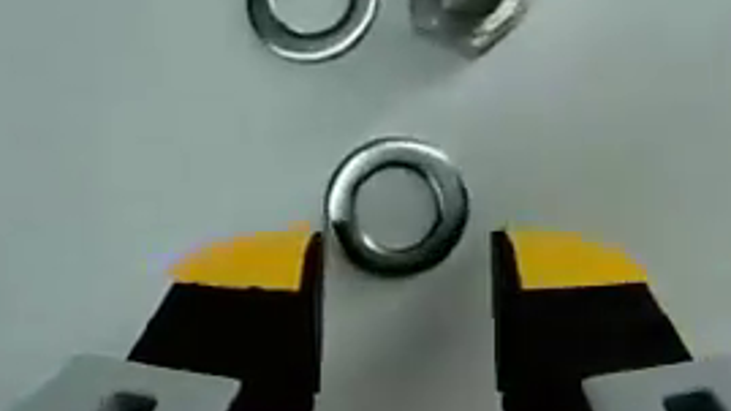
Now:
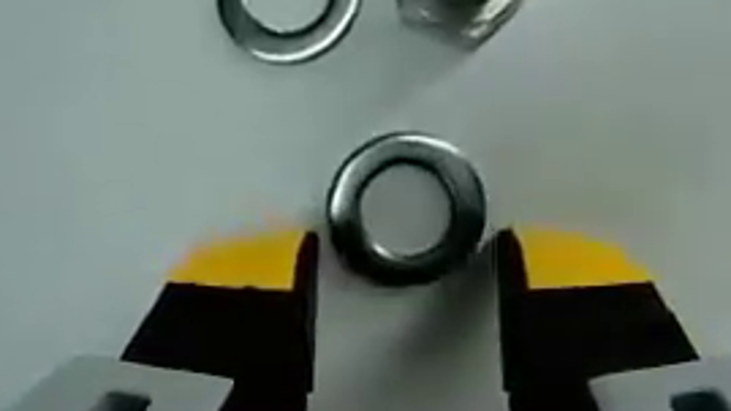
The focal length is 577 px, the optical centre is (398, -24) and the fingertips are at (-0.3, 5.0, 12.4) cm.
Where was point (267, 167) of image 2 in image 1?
[280, 165]
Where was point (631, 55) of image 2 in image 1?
[617, 72]
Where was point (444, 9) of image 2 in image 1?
[452, 19]
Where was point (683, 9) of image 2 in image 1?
[667, 33]
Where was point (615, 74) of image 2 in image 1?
[601, 89]
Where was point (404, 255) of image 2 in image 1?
[392, 249]
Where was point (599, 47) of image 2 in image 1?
[588, 63]
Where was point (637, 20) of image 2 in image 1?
[624, 40]
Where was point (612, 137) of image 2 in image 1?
[595, 148]
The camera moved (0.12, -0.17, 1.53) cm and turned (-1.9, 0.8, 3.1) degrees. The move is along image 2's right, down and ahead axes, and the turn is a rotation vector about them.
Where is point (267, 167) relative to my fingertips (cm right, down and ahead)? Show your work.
In image 1: (280, 165)
Lens distortion: too large to triangulate
Depth ≈ 13.0 cm
Right of the camera ≈ -3.1 cm
Down from the camera ≈ 4.6 cm
From the fingertips = (right, down, depth) − fingertips = (-3.1, 4.6, 13.0) − (-0.3, 5.0, 12.4) = (-2.8, -0.4, 0.6) cm
Would the fingertips close on that exact spot? maybe
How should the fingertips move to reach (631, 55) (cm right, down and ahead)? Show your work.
In image 1: (617, 72)
Lens distortion: large, but it mostly cancels out here
With the camera's turn undone = (617, 72) rotated by (1.9, -0.8, -3.1) degrees = (611, 40)
Shift in x = 611 − 631 = -20 px
Pixels from centre = 611 − 398 = 213 px
Depth = (focal length × move right − pixels from centre × move ahead) / shift = (577 × 0.12 − 213 × 1.53) / (-20) = (69.24 − 325.89) / (-20) = -256.65 / (-20) = 12.8 cm
Right of the camera ≈ 5.5 cm
Down from the camera ≈ 1.9 cm
From the fingertips = (right, down, depth) − fingertips = (5.5, 1.9, 12.8) − (-0.3, 5.0, 12.4) = (5.8, -3.1, 0.4) cm
Would the fingertips close on that exact spot? no
